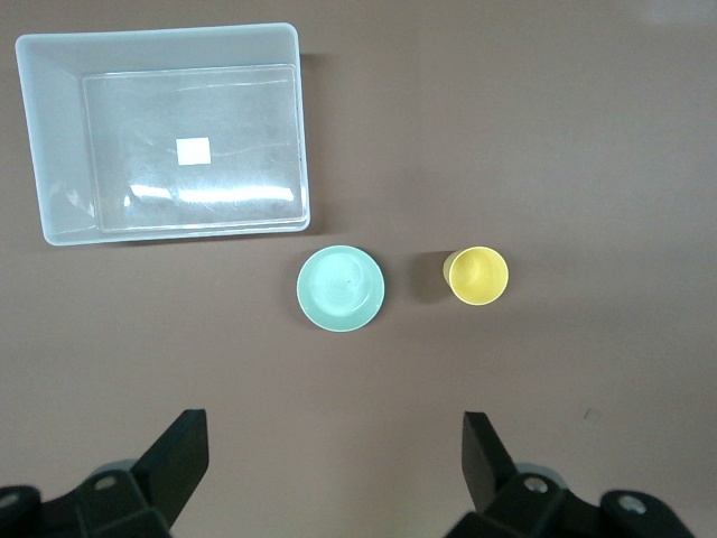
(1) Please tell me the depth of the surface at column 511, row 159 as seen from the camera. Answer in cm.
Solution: ~62.5 centimeters
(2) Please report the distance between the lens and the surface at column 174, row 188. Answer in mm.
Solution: ~611 millimeters
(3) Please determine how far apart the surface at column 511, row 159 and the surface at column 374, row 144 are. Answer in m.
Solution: ~0.199 meters
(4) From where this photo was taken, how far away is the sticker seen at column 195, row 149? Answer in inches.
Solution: ~23.9 inches
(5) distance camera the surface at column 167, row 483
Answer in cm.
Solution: ~12.1 centimeters
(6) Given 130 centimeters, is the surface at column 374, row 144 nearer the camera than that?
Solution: Yes
